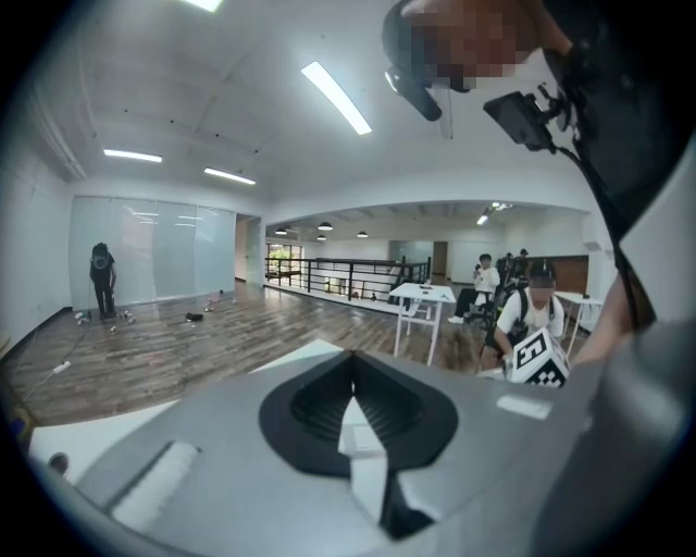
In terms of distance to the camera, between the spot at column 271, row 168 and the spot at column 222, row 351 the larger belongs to the spot at column 271, row 168.
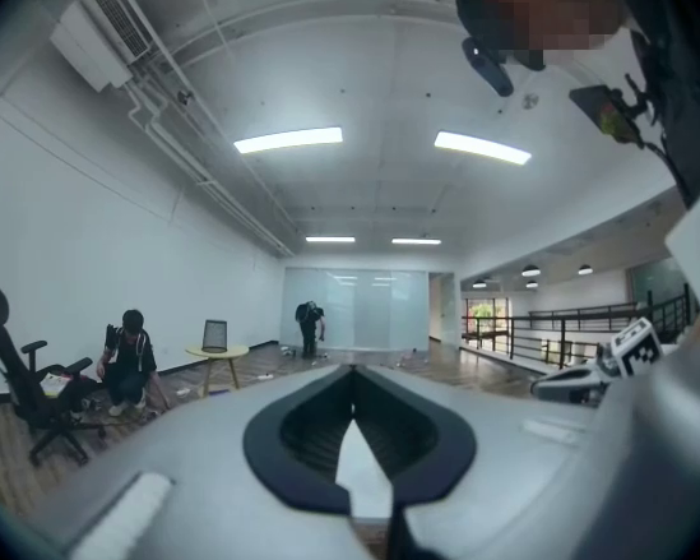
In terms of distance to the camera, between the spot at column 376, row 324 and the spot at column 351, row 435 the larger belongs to the spot at column 376, row 324.
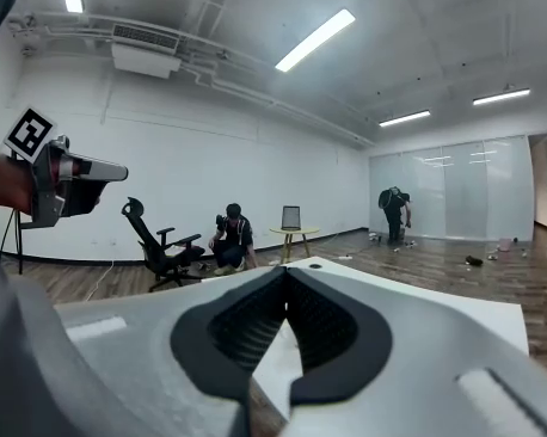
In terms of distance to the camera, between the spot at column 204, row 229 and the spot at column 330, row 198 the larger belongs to the spot at column 330, row 198.
